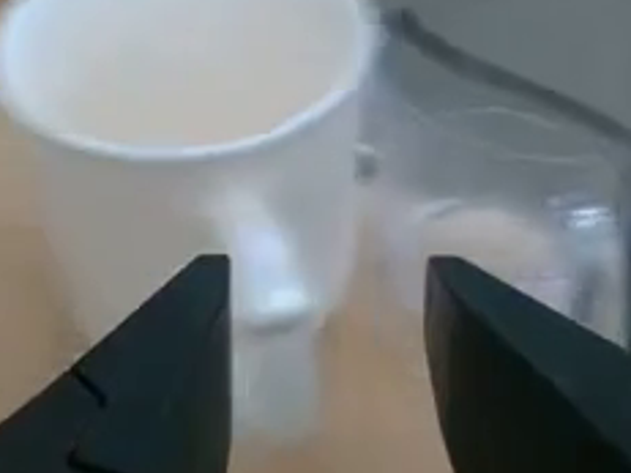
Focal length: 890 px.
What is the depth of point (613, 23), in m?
2.08
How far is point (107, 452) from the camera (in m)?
0.06
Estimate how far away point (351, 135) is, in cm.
19.2
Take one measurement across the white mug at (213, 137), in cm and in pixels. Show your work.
True span ~ 6.9 cm
Opposite edges: (27, 134), (357, 140)
Span in pixels = sqrt((357 - 27)**2 + (140 - 134)**2) = 330 px
